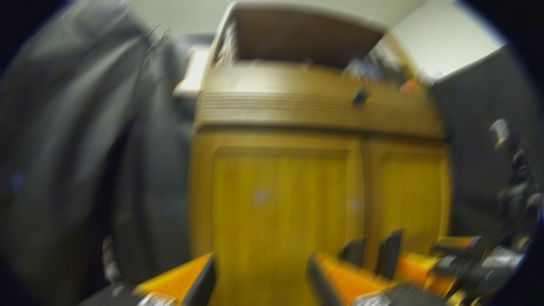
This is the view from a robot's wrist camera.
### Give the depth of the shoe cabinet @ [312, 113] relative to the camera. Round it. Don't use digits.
Thirty-one centimetres

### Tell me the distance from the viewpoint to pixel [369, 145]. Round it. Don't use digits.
Thirty-one centimetres

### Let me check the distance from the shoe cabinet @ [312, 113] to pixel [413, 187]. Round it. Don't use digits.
Twenty-six centimetres

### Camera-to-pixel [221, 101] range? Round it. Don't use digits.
Thirty centimetres

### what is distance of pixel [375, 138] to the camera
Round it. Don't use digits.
Thirty-two centimetres

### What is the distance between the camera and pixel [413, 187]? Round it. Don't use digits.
Thirty centimetres

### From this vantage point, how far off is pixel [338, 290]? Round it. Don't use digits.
Eight centimetres

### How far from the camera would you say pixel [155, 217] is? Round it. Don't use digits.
Fifty-five centimetres

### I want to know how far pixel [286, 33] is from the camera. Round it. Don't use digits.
Sixty-three centimetres

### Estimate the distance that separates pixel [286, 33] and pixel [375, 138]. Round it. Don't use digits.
Sixty-two centimetres

